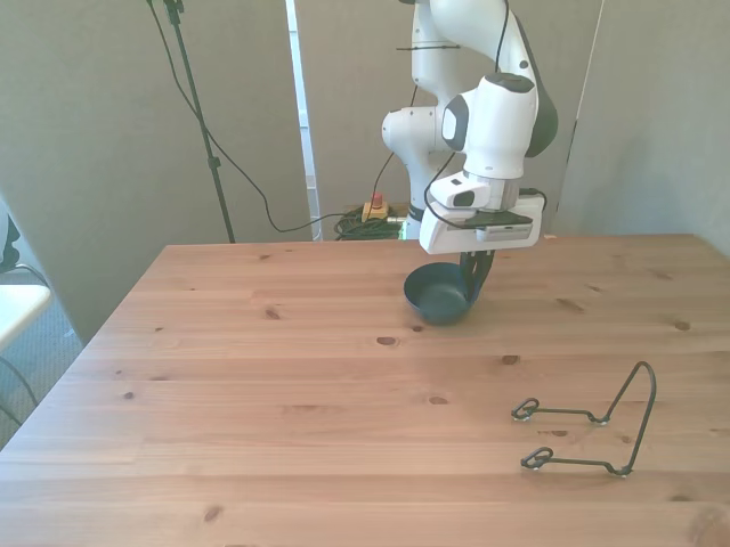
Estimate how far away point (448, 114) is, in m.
0.679
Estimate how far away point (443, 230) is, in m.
0.671
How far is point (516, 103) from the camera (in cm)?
58.1
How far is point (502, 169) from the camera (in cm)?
62.2
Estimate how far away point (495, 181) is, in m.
0.628
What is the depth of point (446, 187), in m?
0.661
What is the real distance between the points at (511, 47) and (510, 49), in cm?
0.4
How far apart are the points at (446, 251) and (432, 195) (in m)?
0.089
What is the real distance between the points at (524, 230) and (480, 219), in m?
0.083
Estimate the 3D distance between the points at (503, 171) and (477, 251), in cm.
14.1
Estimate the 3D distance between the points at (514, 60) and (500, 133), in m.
0.214
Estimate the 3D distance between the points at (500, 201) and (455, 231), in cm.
7.8
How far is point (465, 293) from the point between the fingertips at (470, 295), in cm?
1.2
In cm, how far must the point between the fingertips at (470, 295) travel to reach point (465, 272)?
5.1
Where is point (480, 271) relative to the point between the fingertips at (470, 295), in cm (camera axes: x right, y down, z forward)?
0.9, -4.1, -3.3
